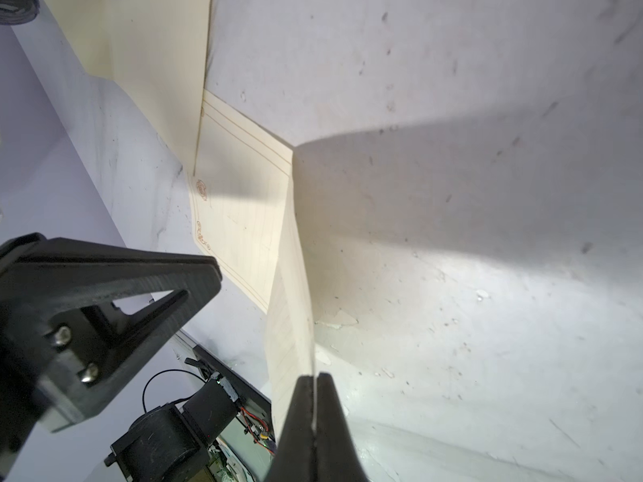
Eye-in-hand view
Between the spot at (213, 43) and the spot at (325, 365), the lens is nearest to the spot at (213, 43).
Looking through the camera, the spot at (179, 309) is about 0.134 metres away.
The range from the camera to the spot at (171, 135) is 0.196 metres.
